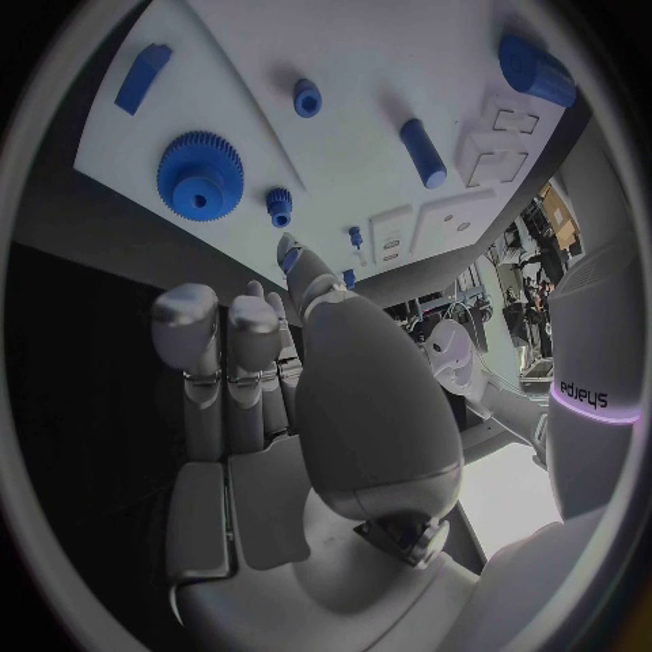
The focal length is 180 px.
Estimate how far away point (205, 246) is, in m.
0.17
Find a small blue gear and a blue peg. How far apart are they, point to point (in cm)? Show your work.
Small blue gear: pixel (279, 204), depth ≈ 12.6 cm
Blue peg: pixel (423, 151), depth ≈ 7.7 cm
Offset across the image ≈ 9.1 cm
Depth offset = 12.6 - 7.7 = 4.9 cm
Total distance = √(offset across the image² + depth offset²) = √(9.1² + 4.9²) = 10.3 cm
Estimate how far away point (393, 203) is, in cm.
17.1
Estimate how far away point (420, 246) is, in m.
0.26
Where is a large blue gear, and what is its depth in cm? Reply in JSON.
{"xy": [201, 175], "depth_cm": 7.9}
